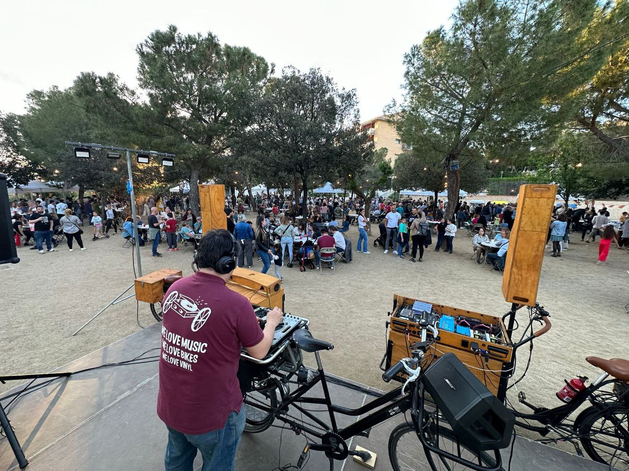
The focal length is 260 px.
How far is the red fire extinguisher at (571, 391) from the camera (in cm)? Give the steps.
Edges: (558, 399), (585, 376)
Actual size ≈ 34.2 cm
Size in pixels = √((585 − 558)² + (399 − 376)²) = 35 px
Distance from the camera = focal length × actual size / size in pixels = 260 × 34.2 / 35 = 254.1 cm
